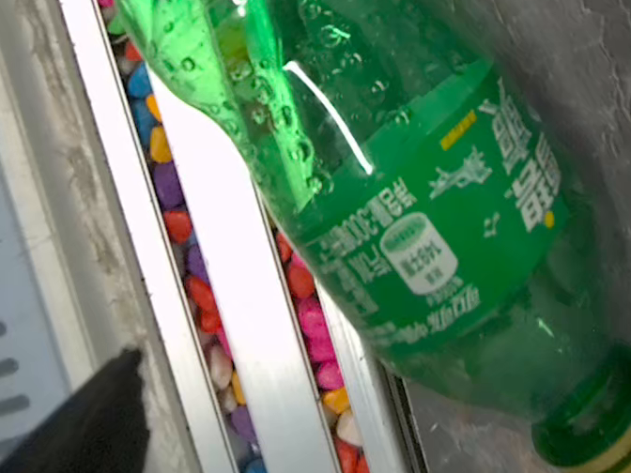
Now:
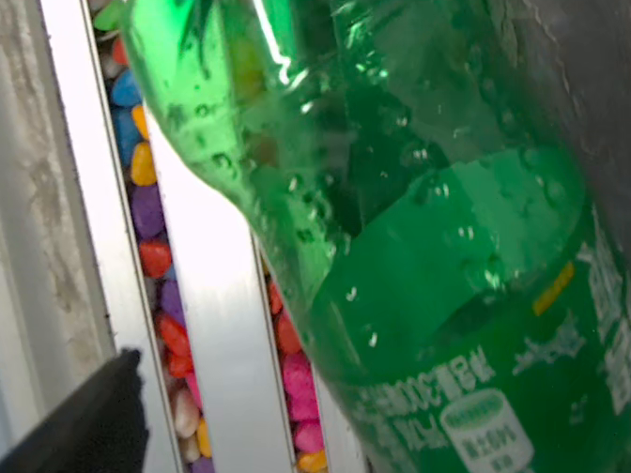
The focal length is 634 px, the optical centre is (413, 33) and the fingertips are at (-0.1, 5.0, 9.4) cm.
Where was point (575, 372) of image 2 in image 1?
[485, 195]
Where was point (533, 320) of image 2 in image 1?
[442, 153]
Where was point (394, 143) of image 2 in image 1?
[316, 24]
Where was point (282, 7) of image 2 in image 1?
out of view
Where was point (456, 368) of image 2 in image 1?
[384, 198]
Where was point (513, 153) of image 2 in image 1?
[415, 31]
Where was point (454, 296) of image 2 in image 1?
[376, 142]
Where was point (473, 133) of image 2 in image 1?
[381, 17]
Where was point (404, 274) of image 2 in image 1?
[339, 135]
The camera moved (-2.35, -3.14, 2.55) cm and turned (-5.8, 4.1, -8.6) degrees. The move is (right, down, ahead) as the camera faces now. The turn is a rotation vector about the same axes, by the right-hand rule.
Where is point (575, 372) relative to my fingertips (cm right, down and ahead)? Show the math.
Same point in image 1: (485, 195)
Lens distortion: small
Corrected for the turn = (485, 195) rotated by (5.8, -4.1, 8.6) degrees = (419, 133)
Shift in y = 133 − 372 = -239 px
Pixels from centre = 133 − 33 = 100 px
Depth = (focal length × move down − pixels from centre × move ahead) / shift = (634 × (-3.14) − 100 × 2.55) / (-239) = (-1990.76 − 255) / (-239) = -2245.76 / (-239) = 9.4 cm
Right of the camera ≈ 2.4 cm
Down from the camera ≈ 4.7 cm
From the fingertips = (right, down, depth) − fingertips = (2.4, 4.7, 9.4) − (-0.1, 5.0, 9.4) = (2.5, -0.3, 0.0) cm
Would the fingertips close on that exact spot? maybe
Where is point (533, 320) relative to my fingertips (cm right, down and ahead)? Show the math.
Same point in image 1: (442, 153)
Lens distortion: small
Corrected for the turn = (442, 153) rotated by (5.8, -4.1, 8.6) degrees = (383, 87)
Shift in y = 87 − 320 = -233 px
Pixels from centre = 87 − 33 = 54 px
Depth = (focal length × move down − pixels from centre × move ahead) / shift = (634 × (-3.14) − 54 × 2.55) / (-233) = (-1990.76 − 137.7) / (-233) = -2128.46 / (-233) = 9.1 cm
Right of the camera ≈ 1.7 cm
Down from the camera ≈ 3.9 cm
From the fingertips = (right, down, depth) − fingertips = (1.7, 3.9, 9.1) − (-0.1, 5.0, 9.4) = (1.8, -1.1, -0.3) cm
Would the fingertips close on that exact spot? maybe
